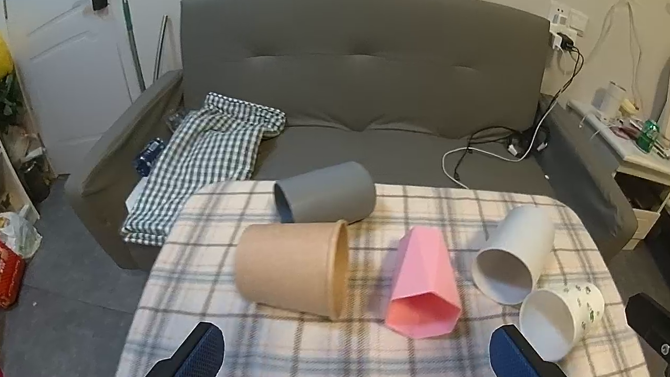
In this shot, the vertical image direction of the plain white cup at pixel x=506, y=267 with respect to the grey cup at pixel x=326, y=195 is down.
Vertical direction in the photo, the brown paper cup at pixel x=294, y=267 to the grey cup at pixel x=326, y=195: up.
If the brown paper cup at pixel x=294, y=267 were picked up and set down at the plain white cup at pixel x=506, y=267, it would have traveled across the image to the right.
